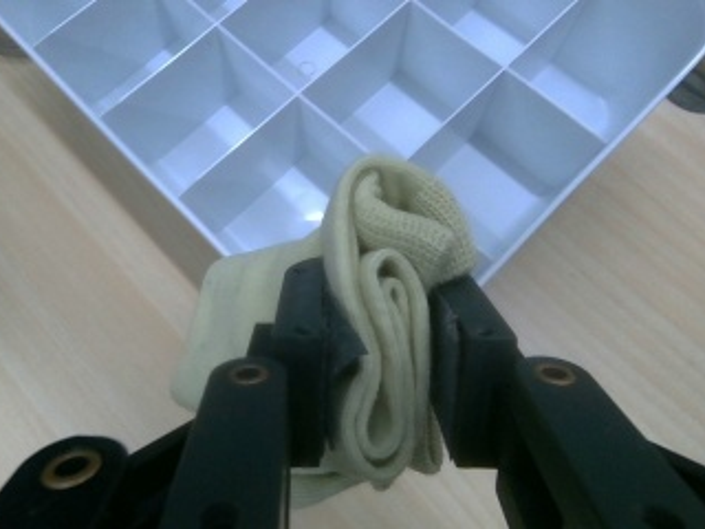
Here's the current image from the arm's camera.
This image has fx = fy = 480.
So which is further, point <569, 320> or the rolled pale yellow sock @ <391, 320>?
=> point <569, 320>
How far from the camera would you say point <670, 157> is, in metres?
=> ~0.283 metres
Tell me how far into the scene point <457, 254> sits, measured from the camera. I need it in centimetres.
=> ~9.5 centimetres
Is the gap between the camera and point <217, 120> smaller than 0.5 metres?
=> yes
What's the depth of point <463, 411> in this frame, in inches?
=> ~3.0 inches
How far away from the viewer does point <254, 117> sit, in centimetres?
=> ~28.7 centimetres
